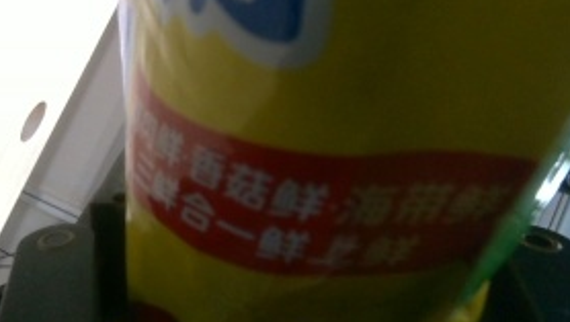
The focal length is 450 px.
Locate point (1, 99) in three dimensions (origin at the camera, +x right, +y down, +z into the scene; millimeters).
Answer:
(-245, -53, 354)

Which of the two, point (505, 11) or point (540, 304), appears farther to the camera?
point (540, 304)

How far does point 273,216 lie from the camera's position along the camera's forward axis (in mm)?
55

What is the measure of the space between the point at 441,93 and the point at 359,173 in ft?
0.040

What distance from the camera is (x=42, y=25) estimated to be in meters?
0.362

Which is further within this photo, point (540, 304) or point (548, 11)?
point (540, 304)

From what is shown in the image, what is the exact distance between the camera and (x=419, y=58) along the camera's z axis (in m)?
0.047

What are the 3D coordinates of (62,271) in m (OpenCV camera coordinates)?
(-0.034, 0.017, 0.065)

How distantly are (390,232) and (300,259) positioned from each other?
11 millimetres

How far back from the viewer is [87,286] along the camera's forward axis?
0.207 feet

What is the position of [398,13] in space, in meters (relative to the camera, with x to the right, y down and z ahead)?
(0.011, -0.014, 0.044)

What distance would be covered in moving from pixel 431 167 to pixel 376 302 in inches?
0.84

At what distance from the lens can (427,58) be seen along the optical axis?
0.153ft

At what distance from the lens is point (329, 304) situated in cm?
6.2

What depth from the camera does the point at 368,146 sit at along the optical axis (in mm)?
51

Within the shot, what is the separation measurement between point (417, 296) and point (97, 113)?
5.109ft

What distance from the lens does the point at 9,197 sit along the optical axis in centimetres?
50.6

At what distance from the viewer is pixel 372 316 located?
0.064 meters

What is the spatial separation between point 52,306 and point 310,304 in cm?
3.5
